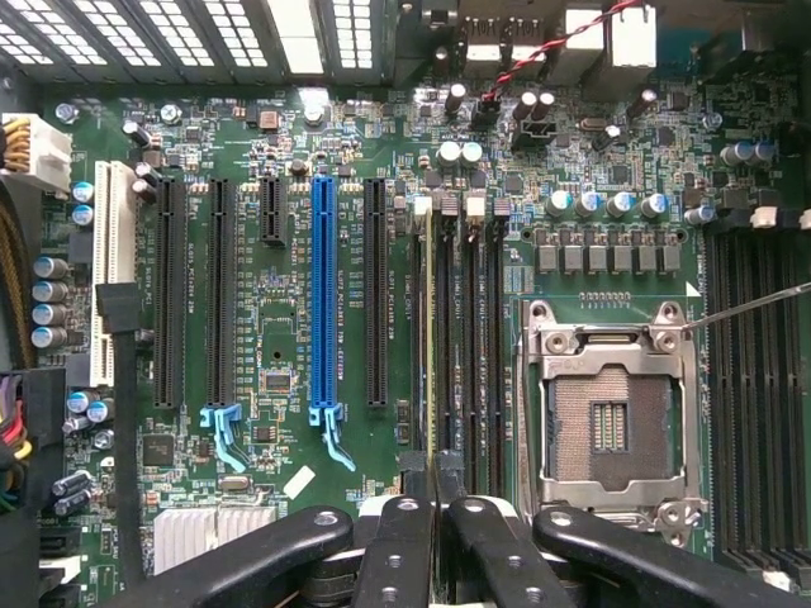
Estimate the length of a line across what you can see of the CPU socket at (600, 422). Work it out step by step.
True size ≈ 6.7 cm
Edge pixels: (541, 427), (697, 416)
Size in pixels = √((697 − 541)² + (427 − 416)²) = 156 px
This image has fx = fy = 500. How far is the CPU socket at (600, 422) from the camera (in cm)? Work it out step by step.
Depth = focal length × true size ÷ size in pixels = 500 × 6.7 ÷ 156 = 21.5 cm
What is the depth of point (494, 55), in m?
0.198
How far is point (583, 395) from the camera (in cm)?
20.5
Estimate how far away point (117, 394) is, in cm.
18.6
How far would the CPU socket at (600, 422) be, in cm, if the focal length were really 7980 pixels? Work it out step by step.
Depth = focal length × true size ÷ size in pixels = 7980 × 6.7 ÷ 156 = 342.7 cm
